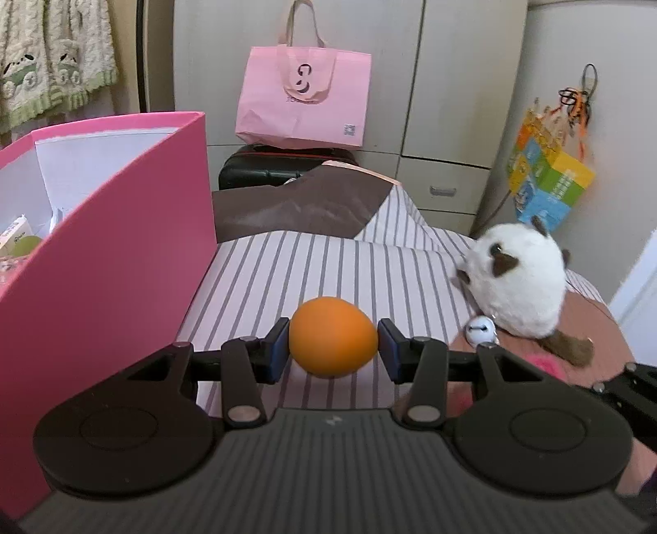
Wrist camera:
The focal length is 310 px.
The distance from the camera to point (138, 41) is 450 millimetres.
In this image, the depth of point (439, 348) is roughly 94 millimetres.
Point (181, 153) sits 146 millimetres from the camera.
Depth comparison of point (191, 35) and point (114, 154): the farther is point (191, 35).
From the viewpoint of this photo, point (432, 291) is 225 millimetres away.
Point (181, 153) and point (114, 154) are 88 millimetres apart.
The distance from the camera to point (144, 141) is 173 millimetres.
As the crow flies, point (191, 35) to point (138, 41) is 226 millimetres.
